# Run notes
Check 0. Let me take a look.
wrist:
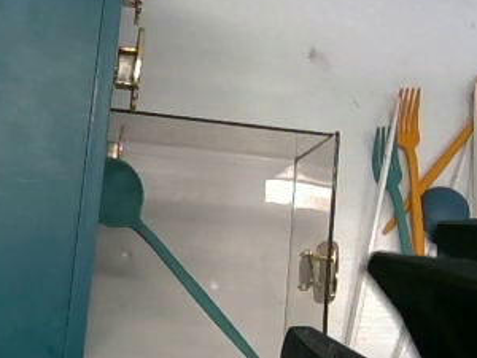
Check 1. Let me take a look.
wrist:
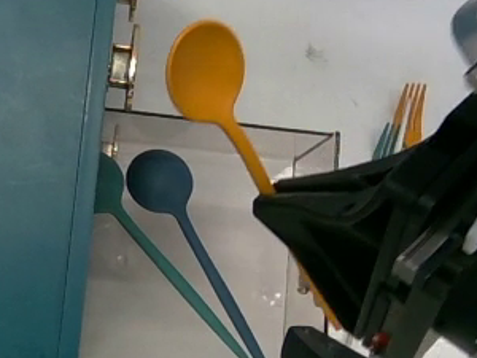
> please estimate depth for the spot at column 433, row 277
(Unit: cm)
19.7 cm.
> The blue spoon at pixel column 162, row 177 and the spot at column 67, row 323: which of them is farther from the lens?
The blue spoon at pixel column 162, row 177.
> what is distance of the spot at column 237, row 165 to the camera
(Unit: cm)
50.8 cm.
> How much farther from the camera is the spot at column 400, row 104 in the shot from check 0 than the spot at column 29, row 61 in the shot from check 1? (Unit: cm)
30.5 cm.
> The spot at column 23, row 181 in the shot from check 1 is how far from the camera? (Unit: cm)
24.3 cm.
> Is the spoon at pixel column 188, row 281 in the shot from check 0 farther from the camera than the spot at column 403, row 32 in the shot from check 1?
Nope.
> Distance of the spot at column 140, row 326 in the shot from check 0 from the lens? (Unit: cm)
47.0 cm.
